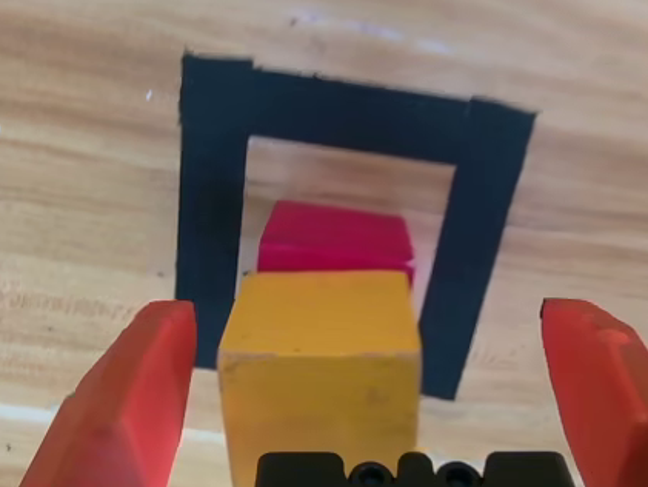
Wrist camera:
Please give distance of point (507, 259) from point (459, 321).
a: 1.3cm
b: 2.6cm
Answer: b
how far between point (647, 79) and point (287, 190)
a: 46.2cm
b: 10.9cm
c: 17.7cm
d: 28.6cm
Answer: b
Compare point (296, 404) with point (459, 321): which one is closer to the camera?
a: point (459, 321)
b: point (296, 404)
Answer: b
Please report the distance between the lens and point (507, 259).
a: 27.8cm
b: 19.2cm
c: 40.3cm
Answer: b
camera to point (581, 284) distance pls
a: 19.4cm
b: 10.8cm
Answer: a
From where this photo was taken, how far away is point (287, 190)?
a: 30.7cm
b: 18.7cm
Answer: b
Tell me the distance between the camera and point (647, 79).
a: 6.6cm
b: 27.6cm
c: 17.1cm
d: 10.6cm
Answer: c
